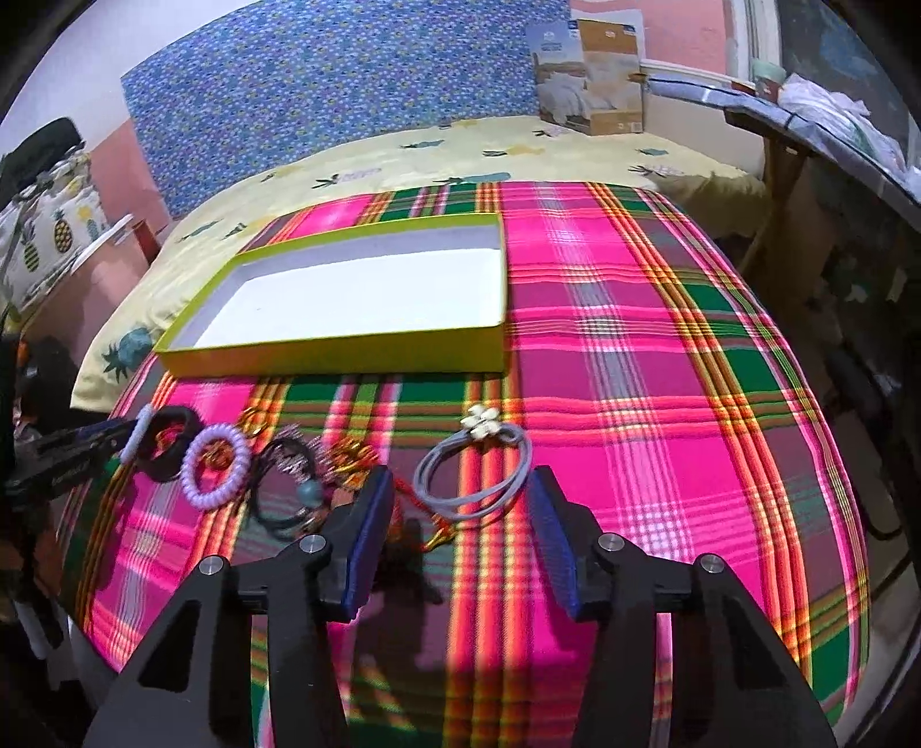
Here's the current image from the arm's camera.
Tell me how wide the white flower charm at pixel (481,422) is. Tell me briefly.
Close to 17 mm.
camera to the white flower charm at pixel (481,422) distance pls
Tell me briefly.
Roughly 162 mm.
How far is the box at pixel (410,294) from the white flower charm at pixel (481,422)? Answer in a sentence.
The distance is about 134 mm.
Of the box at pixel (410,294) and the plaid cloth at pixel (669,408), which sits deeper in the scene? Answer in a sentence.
The box is more distant.
